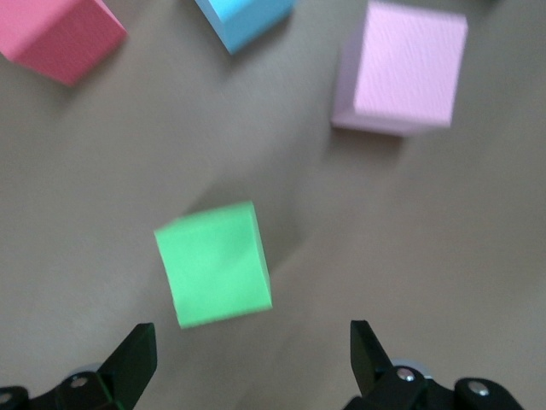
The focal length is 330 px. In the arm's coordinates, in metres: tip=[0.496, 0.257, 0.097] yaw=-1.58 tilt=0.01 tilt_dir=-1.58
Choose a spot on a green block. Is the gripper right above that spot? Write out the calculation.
Green block: pixel (211, 251)
Where the gripper would land: (256, 293)
Error right in the image: about -0.027 m
Error up in the image: about 0.028 m
Image right, in the arm's axes = (cos(yaw), sin(yaw)) = (cos(-1.58), sin(-1.58)) = (-0.009, -1.000)
Image up, in the arm's axes = (-sin(yaw), cos(yaw)) = (1.000, -0.009)
Move = error right * image right + error up * image up = -0.027 * (-0.009, -1.000) + 0.028 * (1.000, -0.009) = (0.028, 0.027) m
Target = tip + move = (0.496, 0.257) + (0.028, 0.027) = (0.524, 0.284) m
Length of the move = sqrt(0.028^2 + 0.027^2) = 0.039 m
Lined up (within 0.02 m)? 0.039 >= 0.02, so no
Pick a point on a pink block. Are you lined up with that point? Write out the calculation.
Pink block: pixel (403, 55)
Where the gripper would land: (256, 293)
Error right in the image: about 0.089 m
Error up in the image: about 0.144 m
Image right, in the arm's axes = (cos(yaw), sin(yaw)) = (cos(-1.58), sin(-1.58)) = (-0.009, -1.000)
Image up, in the arm's axes = (-sin(yaw), cos(yaw)) = (1.000, -0.009)
Move = error right * image right + error up * image up = 0.089 * (-0.009, -1.000) + 0.144 * (1.000, -0.009) = (0.143, -0.090) m
Target = tip + move = (0.496, 0.257) + (0.143, -0.090) = (0.639, 0.167) m
Length of the move = sqrt(0.143^2 + (-0.090)^2) = 0.169 m
Lined up (within 0.02 m)? 0.169 >= 0.02, so no
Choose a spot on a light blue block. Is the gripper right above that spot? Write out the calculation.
Light blue block: pixel (237, 20)
Where the gripper would land: (256, 293)
Error right in the image: about -0.009 m
Error up in the image: about 0.168 m
Image right, in the arm's axes = (cos(yaw), sin(yaw)) = (cos(-1.58), sin(-1.58)) = (-0.009, -1.000)
Image up, in the arm's axes = (-sin(yaw), cos(yaw)) = (1.000, -0.009)
Move = error right * image right + error up * image up = -0.009 * (-0.009, -1.000) + 0.168 * (1.000, -0.009) = (0.168, 0.007) m
Target = tip + move = (0.496, 0.257) + (0.168, 0.007) = (0.664, 0.264) m
Length of the move = sqrt(0.168^2 + 0.007^2) = 0.168 m
Lined up (within 0.02 m)? 0.168 >= 0.02, so no
